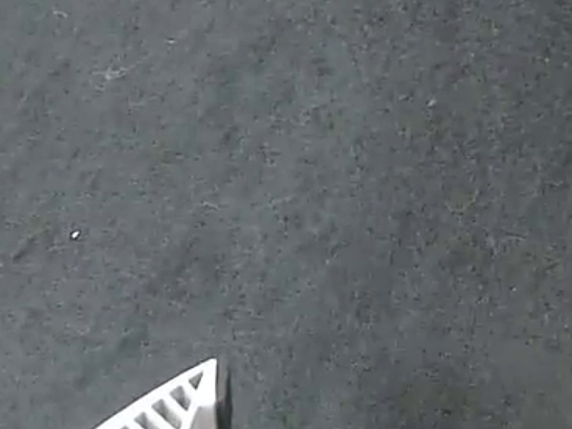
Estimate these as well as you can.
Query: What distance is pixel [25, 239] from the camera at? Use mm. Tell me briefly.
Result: From the viewpoint of this photo, pixel [25, 239] is 198 mm away.
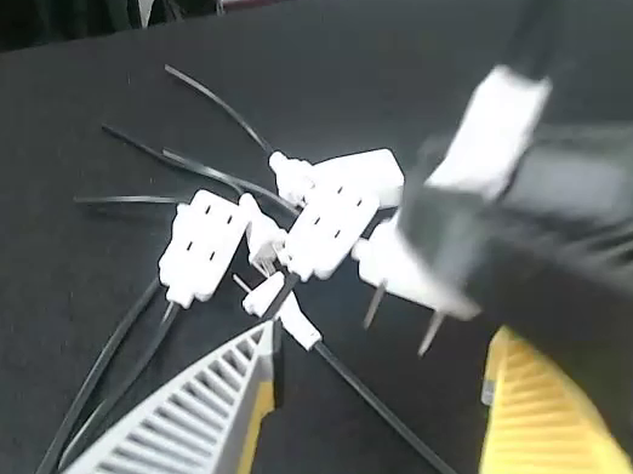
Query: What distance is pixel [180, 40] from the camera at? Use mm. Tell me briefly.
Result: From the viewpoint of this photo, pixel [180, 40] is 420 mm away.
